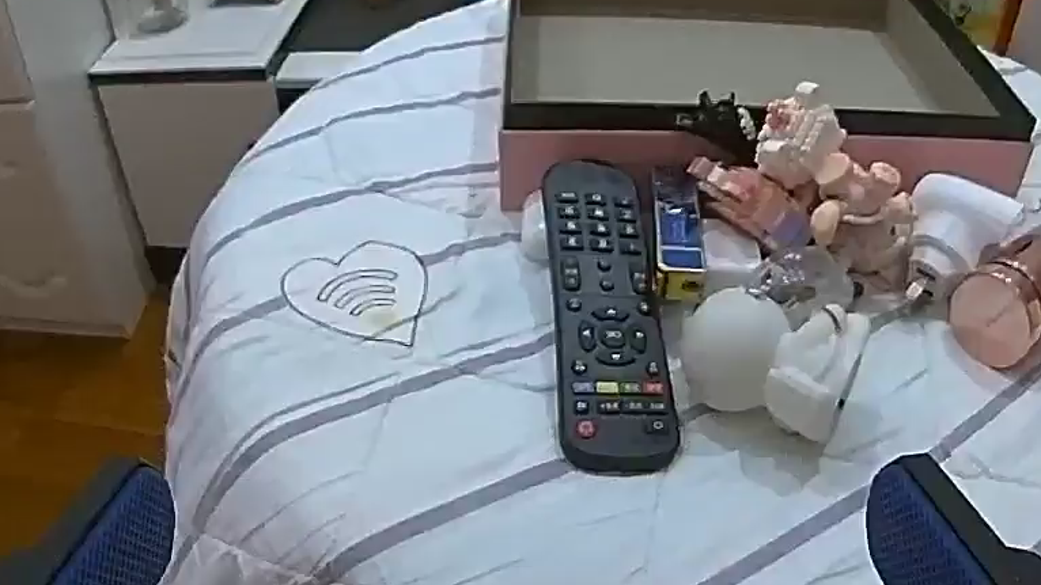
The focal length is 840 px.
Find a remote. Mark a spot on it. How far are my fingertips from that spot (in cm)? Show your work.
Where the fingertips would meet: at (511, 439), depth ≈ 13.1 cm
Remote: at (612, 367), depth ≈ 31.5 cm
Forward = object depth - fingertip depth = 31.5 - 13.1 = 18.4 cm
Right of the fingertips ≈ 3.8 cm
Down from the fingertips ≈ 2.1 cm
Total distance = sqrt(forward^2 + right^2 + down^2) = sqrt(18.4^2 + 3.8^2 + 2.1^2) = 18.9 cm
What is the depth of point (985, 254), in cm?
33.9
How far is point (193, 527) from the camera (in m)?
0.316
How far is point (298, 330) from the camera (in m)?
0.347
